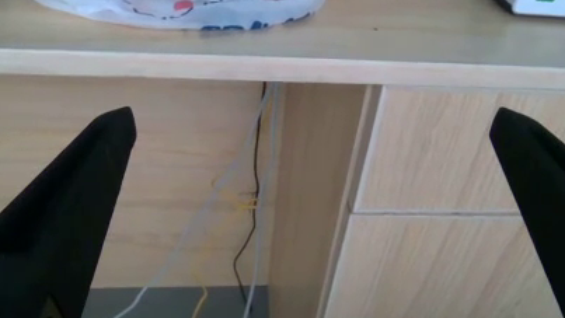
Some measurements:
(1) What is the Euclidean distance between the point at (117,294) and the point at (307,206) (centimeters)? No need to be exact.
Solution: About 78 cm.
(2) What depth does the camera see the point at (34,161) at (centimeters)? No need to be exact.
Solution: Somewhere near 94 cm.
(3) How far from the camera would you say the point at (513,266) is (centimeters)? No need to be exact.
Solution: 51 cm.
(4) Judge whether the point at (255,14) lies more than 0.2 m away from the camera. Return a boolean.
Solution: True
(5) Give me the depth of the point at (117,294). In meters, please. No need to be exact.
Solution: Its depth is about 1.17 m.
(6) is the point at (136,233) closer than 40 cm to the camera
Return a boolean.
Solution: False
